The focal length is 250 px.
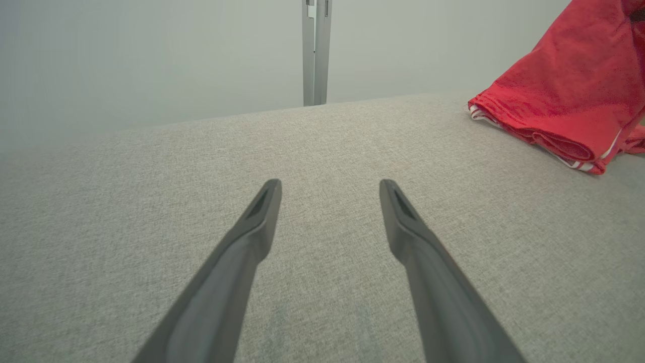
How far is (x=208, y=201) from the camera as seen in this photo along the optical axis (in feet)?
0.671

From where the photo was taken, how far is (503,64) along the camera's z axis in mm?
911

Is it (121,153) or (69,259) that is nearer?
(69,259)

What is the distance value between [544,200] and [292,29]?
0.597m

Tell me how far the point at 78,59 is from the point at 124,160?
416 mm

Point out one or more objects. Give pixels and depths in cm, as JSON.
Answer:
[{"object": "garment", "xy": [569, 85], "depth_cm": 29.9}, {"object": "grey post", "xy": [315, 50], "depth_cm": 64.5}]

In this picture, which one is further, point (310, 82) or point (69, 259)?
point (310, 82)

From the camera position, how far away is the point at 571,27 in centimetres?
28.3

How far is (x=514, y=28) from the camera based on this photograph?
833 millimetres

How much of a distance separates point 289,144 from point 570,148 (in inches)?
13.10

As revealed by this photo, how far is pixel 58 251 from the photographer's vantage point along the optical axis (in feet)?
0.530

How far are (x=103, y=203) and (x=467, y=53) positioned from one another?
40.27 inches

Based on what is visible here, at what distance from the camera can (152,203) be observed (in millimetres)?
201

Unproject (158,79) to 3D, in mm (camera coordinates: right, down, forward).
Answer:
(-368, -211, 543)

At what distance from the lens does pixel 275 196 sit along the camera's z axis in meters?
0.094

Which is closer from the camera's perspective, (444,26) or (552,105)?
(552,105)

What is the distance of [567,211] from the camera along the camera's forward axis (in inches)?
8.68

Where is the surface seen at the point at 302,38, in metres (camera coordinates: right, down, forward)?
(-0.049, -0.338, 0.614)
